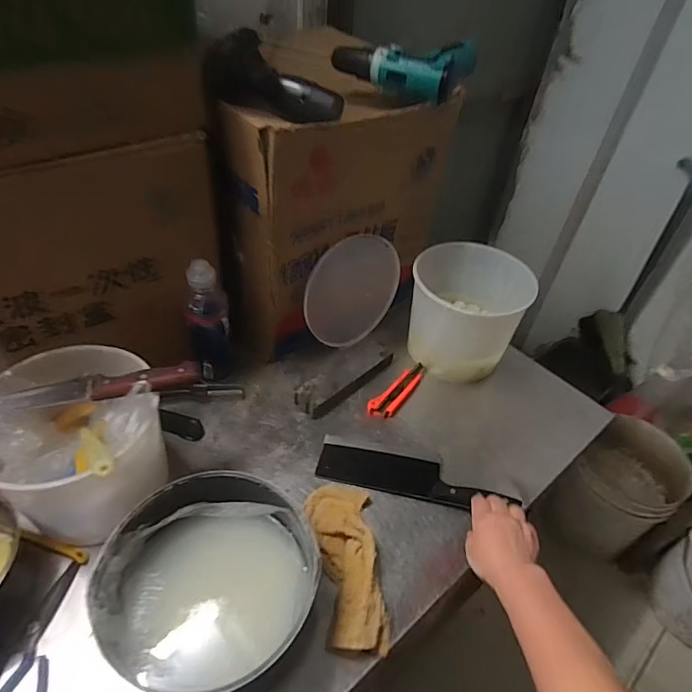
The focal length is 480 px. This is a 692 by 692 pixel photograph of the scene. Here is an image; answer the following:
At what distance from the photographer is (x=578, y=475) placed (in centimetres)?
135.2

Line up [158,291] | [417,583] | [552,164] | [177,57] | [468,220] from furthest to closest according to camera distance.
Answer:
[468,220] > [552,164] > [158,291] > [417,583] > [177,57]

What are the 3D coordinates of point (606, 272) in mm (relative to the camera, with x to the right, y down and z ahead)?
(882, -247, 1631)

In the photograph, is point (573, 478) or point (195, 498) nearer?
point (195, 498)

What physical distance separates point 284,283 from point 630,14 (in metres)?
1.17

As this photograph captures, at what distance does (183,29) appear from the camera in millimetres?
546

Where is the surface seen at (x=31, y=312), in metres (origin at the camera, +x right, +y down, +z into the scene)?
(-0.414, -0.045, 0.637)

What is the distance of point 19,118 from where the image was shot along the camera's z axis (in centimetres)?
50.5

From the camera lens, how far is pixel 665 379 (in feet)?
4.77

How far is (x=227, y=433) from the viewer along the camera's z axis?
2.545 ft

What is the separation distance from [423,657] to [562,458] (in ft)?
2.47

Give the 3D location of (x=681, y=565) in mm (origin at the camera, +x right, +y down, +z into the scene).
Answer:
(863, 566, 1251)

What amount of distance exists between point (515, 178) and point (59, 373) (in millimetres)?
1500

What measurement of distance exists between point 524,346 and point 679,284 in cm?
65.3

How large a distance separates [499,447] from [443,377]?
0.516 feet

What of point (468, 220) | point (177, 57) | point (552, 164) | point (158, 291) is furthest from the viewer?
point (468, 220)

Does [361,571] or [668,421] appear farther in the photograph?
[668,421]

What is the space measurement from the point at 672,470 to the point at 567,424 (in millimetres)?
697

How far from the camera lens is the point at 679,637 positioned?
132.4 cm

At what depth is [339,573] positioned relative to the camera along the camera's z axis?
615 millimetres

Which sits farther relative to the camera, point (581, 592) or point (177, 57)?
point (581, 592)

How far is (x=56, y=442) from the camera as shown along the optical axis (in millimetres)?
621

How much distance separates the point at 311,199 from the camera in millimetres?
706
